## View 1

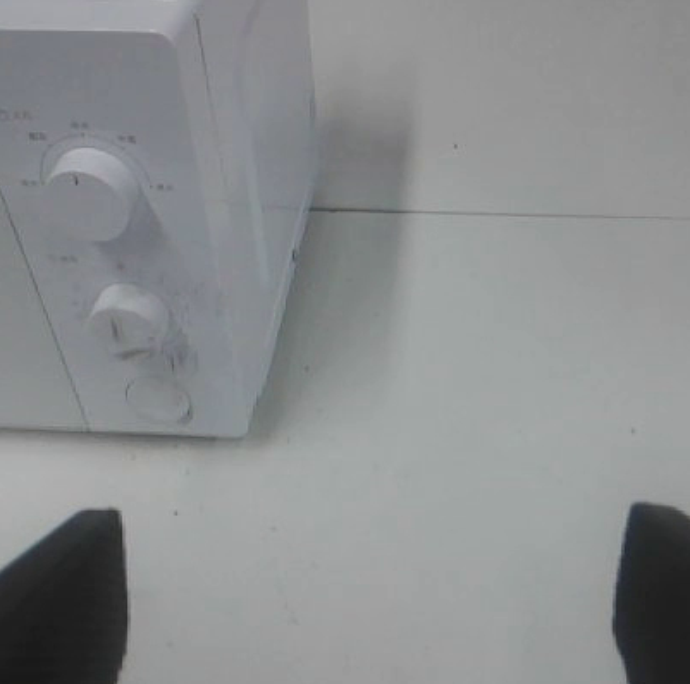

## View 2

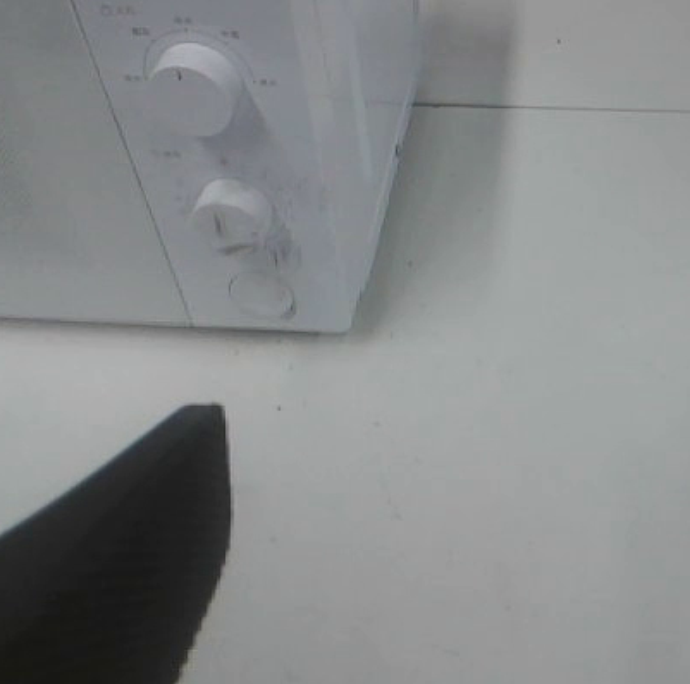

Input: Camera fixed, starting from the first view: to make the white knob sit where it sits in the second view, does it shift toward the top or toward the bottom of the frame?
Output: toward the top
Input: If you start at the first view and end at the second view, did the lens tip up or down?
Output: down
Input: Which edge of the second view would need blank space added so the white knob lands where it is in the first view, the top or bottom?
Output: top
